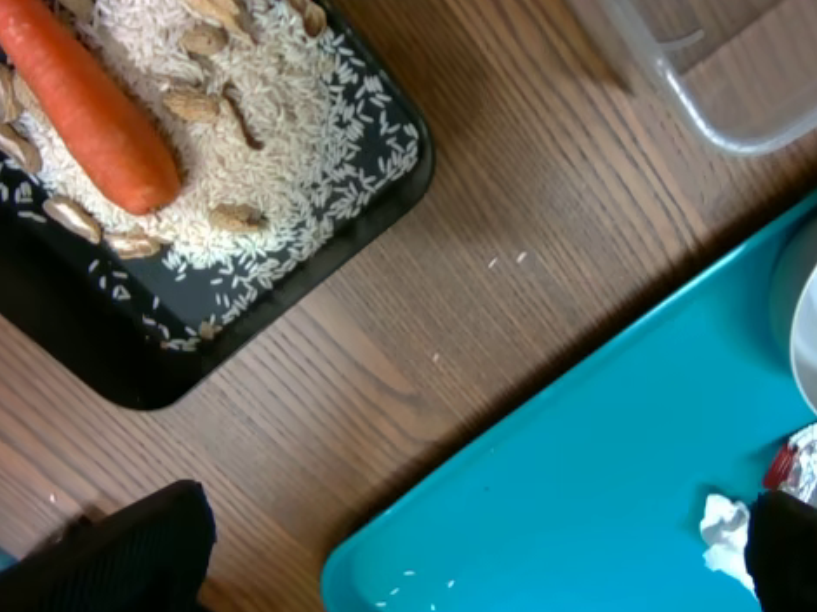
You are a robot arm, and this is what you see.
If a hook dragged the carrot horizontally until it lined up with the picture's centre, would it move left or right?
=> right
Pushing the carrot leftward: does that bring it nearer the image centre?
=> no
For a person standing where the camera is and facing the same way, which hand, left or right, is nearer to the black tray seen at (21, 261)?
=> left
